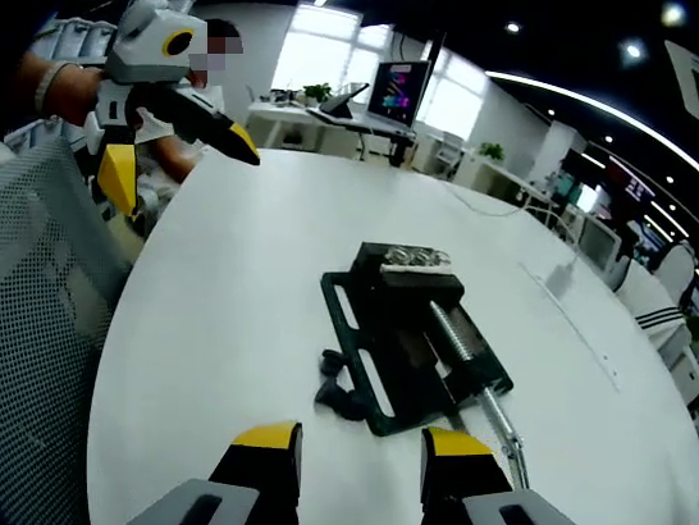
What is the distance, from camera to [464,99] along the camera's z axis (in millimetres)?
3773

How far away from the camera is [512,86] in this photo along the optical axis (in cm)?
348.7

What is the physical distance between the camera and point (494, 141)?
13.840 feet

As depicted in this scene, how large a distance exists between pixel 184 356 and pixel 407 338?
0.505 feet

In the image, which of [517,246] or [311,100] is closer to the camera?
[517,246]

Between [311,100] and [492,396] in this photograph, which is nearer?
[492,396]

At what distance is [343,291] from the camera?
243 mm

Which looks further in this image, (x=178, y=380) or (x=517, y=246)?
(x=517, y=246)

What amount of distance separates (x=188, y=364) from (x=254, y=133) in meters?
3.071

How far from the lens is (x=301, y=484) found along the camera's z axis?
0.341ft

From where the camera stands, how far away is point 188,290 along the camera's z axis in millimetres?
196

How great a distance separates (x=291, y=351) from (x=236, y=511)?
13.6 cm

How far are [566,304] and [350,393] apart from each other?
0.455 m

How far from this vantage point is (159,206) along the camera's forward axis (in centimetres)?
72.2

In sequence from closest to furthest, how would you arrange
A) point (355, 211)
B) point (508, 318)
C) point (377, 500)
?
point (377, 500)
point (508, 318)
point (355, 211)

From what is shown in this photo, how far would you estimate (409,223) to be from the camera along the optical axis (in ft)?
1.391

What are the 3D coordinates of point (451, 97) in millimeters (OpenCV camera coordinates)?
(1661, -2847, 3761)

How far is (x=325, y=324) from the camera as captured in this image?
8.10 inches

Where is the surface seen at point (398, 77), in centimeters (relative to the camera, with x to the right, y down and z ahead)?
(15.5, -62.7, 74.6)

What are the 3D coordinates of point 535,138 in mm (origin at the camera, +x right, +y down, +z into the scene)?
(3687, -2654, 4141)

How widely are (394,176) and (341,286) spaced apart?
0.503m

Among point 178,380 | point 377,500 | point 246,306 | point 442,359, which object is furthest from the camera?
point 246,306

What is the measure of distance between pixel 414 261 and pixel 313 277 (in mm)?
93
